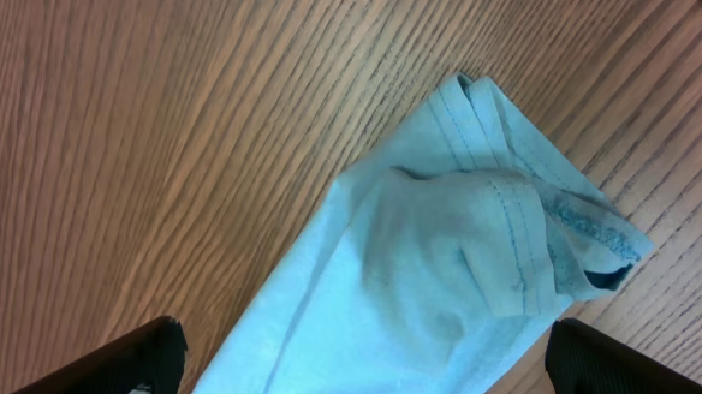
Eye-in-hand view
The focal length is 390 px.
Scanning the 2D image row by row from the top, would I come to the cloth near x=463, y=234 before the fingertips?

Yes.

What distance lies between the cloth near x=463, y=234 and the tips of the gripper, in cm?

I'd put it at 7.8cm.

